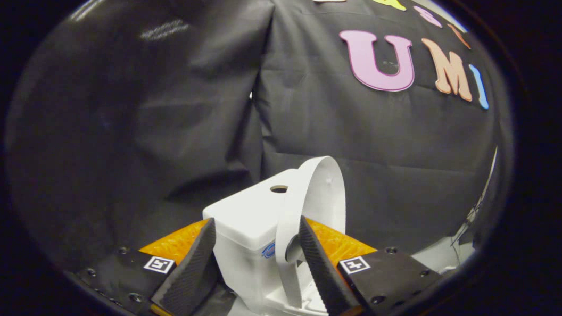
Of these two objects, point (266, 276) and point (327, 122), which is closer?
point (266, 276)

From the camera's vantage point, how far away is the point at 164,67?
252 mm

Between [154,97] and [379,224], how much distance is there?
917mm

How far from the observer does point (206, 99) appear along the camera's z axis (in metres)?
0.367

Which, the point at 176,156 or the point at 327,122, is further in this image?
the point at 327,122

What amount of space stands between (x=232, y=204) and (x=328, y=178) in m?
0.253

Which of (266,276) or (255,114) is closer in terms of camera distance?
(266,276)

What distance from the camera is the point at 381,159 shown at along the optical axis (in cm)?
58.5

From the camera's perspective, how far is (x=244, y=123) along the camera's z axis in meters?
0.541

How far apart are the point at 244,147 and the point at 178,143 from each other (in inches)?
9.79

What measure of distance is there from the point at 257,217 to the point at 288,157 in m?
0.437

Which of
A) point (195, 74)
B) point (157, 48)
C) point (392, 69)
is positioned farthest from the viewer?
point (392, 69)

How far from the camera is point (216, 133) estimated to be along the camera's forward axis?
39.5cm

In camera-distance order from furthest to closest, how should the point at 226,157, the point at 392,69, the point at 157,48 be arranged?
the point at 392,69 → the point at 226,157 → the point at 157,48

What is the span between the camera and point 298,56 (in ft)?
1.884

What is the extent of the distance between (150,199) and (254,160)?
1.175 ft

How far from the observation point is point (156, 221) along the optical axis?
265 mm

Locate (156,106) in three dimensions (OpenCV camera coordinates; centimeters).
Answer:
(-23.6, -11.5, 25.8)

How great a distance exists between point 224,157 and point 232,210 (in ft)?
0.634

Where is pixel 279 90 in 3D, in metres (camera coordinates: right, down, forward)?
(0.000, -0.289, 0.610)

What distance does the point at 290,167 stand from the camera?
663mm

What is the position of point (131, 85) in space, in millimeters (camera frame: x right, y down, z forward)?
(-264, -151, 199)

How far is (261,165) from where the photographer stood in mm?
649
